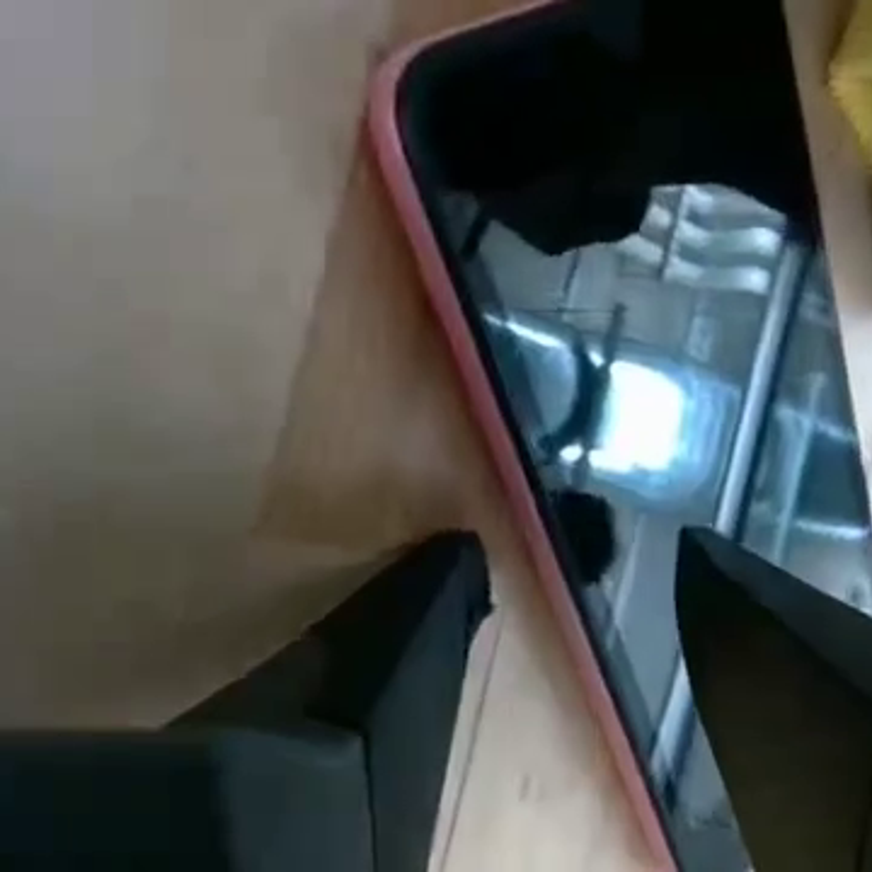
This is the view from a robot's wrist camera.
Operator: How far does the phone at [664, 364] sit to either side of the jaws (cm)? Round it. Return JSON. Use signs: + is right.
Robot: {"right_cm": 1}
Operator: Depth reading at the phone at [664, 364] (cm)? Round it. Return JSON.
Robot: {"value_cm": 12}
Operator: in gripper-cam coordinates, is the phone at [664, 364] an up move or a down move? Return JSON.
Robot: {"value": "up"}
